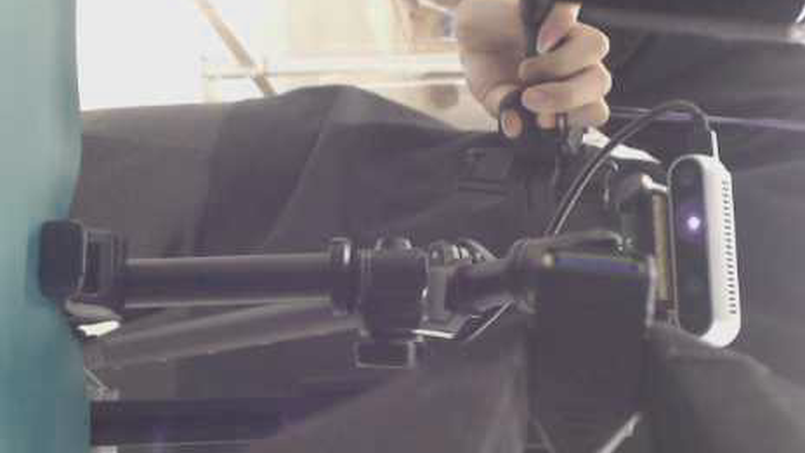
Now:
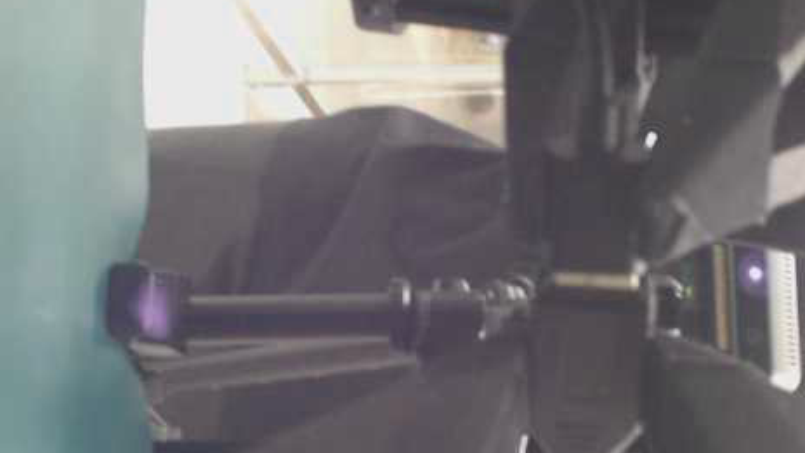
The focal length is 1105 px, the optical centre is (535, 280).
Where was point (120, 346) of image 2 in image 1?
[53, 306]
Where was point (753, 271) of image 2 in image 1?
[693, 219]
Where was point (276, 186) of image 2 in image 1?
[227, 165]
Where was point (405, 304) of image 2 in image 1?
[345, 263]
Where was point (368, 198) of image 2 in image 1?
[321, 175]
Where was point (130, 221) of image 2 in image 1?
[63, 181]
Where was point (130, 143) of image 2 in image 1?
[61, 101]
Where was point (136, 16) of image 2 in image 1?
out of view
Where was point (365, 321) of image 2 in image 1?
[306, 281]
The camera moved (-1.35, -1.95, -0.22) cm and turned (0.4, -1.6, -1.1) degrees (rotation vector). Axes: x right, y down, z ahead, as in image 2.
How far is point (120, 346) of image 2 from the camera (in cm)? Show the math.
In image 1: (53, 306)
Lens distortion: small
Corrected for the turn = (53, 306) rotated by (-0.4, 1.6, 1.1) degrees = (89, 305)
Disparity in y = 305 - 346 = -41 px
Pixels from centre = 305 - 280 = 25 px
Depth = (focal length × move down - pixels from centre × move ahead) / disparity = (1105 × (-1.95) - 25 × (-0.22)) / (-41) = (-2154.75 - (-5.5)) / (-41) = -2149.25 / (-41) = 52.4 cm
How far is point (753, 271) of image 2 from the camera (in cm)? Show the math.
In image 1: (693, 219)
Lens distortion: small
Corrected for the turn = (693, 219) rotated by (-0.4, 1.6, 1.1) degrees = (726, 230)
Disparity in y = 230 - 271 = -41 px
Pixels from centre = 230 - 280 = -50 px
Depth = (focal length × move down - pixels from centre × move ahead) / disparity = (1105 × (-1.95) - (-50) × (-0.22)) / (-41) = (-2154.75 - 11) / (-41) = -2165.75 / (-41) = 52.8 cm
